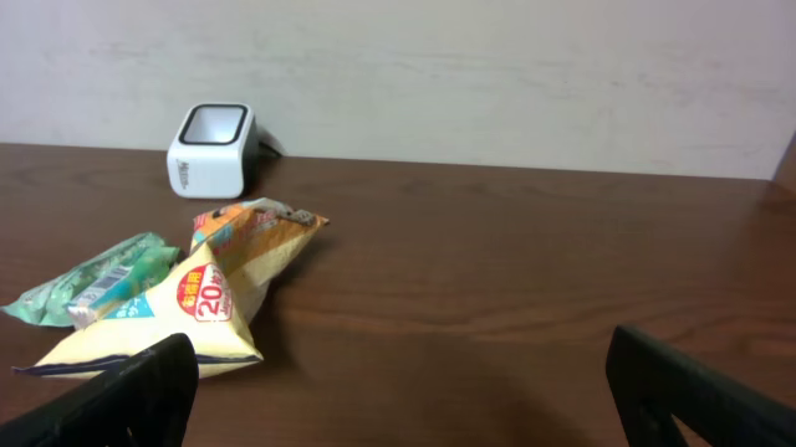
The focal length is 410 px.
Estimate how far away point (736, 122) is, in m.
0.558
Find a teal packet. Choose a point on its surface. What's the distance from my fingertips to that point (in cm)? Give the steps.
Where the fingertips would meet: at (393, 369), depth ~ 9.5 cm
Teal packet: at (126, 281), depth ~ 28.7 cm
Ahead = object depth - fingertip depth = 28.7 - 9.5 = 19.2 cm
Right of the fingertips ~ -19.2 cm
Down from the fingertips ~ 0.8 cm
Total distance = sqrt(ahead**2 + right**2 + down**2) = sqrt(19.2**2 + (-19.2)**2 + 0.8**2) = 27.2 cm
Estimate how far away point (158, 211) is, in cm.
46.4
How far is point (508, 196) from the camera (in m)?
0.521
